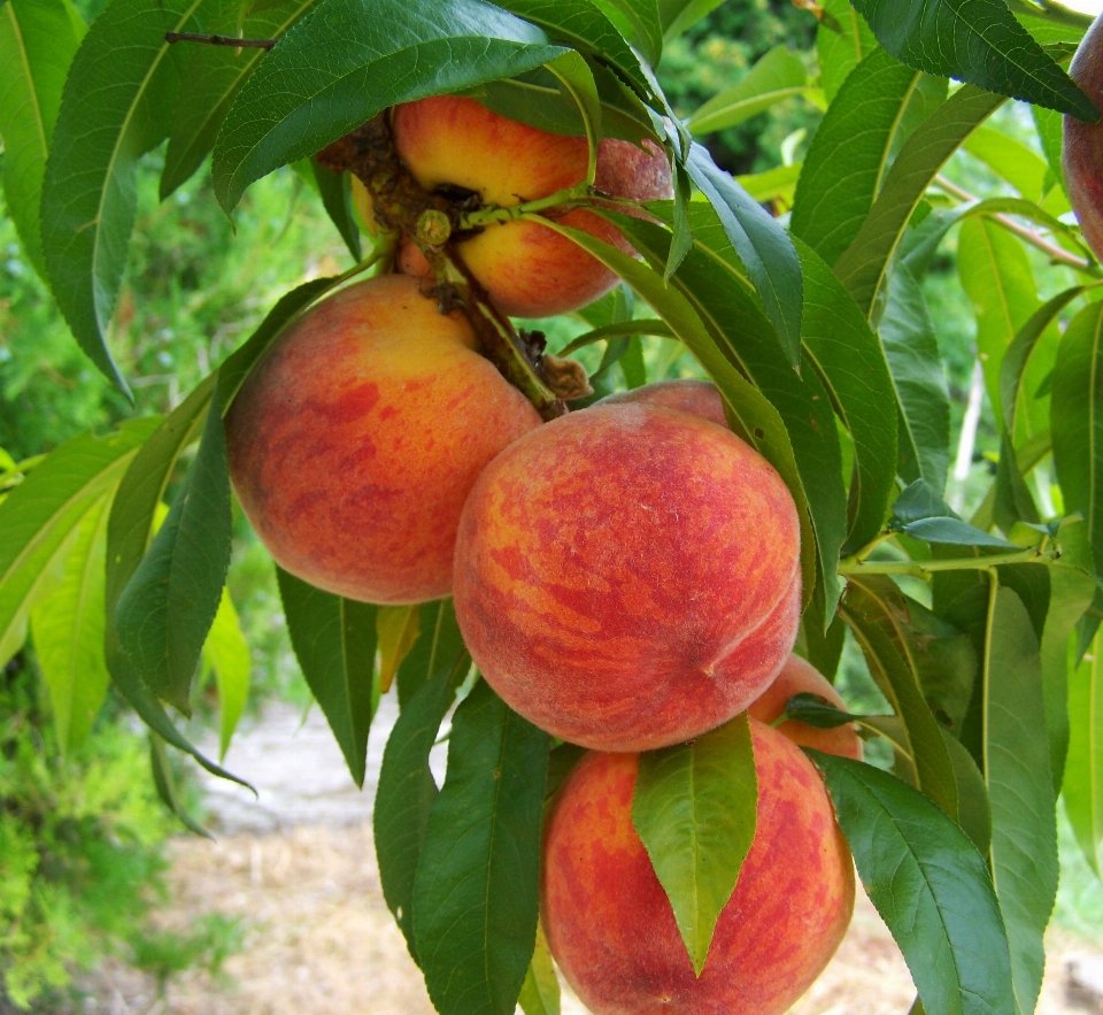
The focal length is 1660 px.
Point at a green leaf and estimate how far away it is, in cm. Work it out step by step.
Pixel: (761, 367)
Opposite edges: (692, 208), (837, 598)
Apparent size = √((837 - 692)² + (598 - 208)²) = 416 px
Real size ≈ 9.3 cm
Depth = focal length × real size / apparent size = 1660 × 9.3 / 416 = 37.1 cm
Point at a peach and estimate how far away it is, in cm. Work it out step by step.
Pixel: (627, 577)
Opposite edges: (459, 601), (796, 553)
Apparent size = √((796 - 459)² + (601 - 553)²) = 340 px
Real size ≈ 7.0 cm
Depth = focal length × real size / apparent size = 1660 × 7.0 / 340 = 34.2 cm
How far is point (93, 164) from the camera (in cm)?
40.5
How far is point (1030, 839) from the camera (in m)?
0.407
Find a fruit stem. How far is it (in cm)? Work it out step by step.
Pixel: (439, 254)
Opposite edges: (352, 132), (558, 415)
Apparent size = √((558 - 352)² + (415 - 132)²) = 350 px
Real size ≈ 8.4 cm
Depth = focal length × real size / apparent size = 1660 × 8.4 / 350 = 39.8 cm
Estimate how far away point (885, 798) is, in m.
0.371
